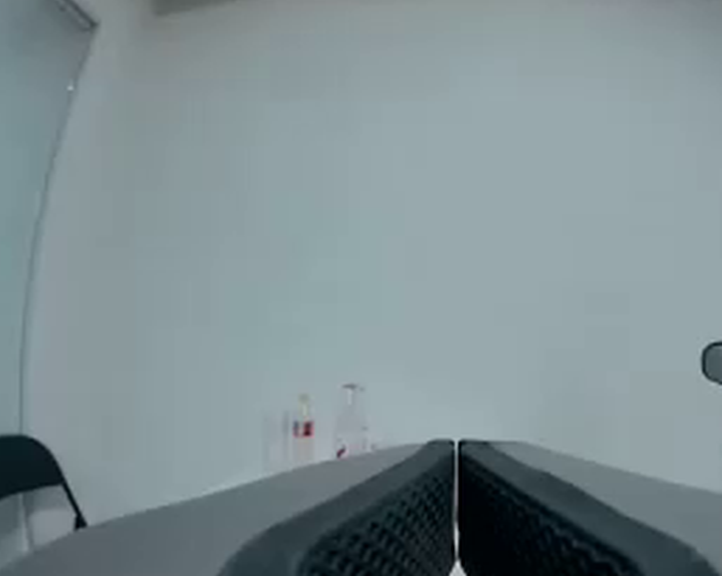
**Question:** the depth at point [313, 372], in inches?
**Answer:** around 56.0 in

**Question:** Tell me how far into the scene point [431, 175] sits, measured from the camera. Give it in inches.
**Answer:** around 55.7 in

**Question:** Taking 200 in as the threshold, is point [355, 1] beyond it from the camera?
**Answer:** no

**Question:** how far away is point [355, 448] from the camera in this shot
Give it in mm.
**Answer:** around 1288 mm

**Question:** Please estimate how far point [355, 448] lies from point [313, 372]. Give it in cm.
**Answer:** around 28.3 cm

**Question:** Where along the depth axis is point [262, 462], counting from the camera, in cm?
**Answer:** around 142.4 cm

